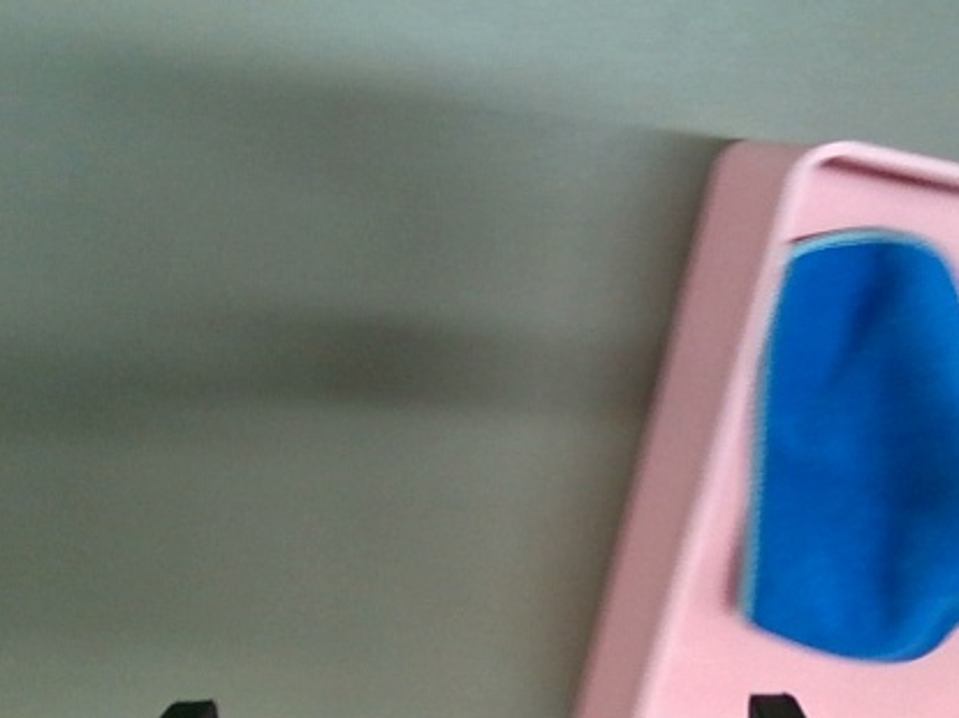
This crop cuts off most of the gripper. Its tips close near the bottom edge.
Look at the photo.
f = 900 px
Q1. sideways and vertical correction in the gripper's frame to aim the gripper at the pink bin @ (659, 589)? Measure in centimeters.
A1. Right by 5.4 centimeters, down by 3.7 centimeters.

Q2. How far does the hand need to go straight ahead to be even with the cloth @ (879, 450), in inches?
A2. Roughly 8.9 inches.

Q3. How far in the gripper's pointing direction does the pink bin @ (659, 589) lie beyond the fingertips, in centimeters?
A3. Roughly 16.8 centimeters.

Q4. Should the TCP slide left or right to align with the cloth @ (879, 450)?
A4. Right.

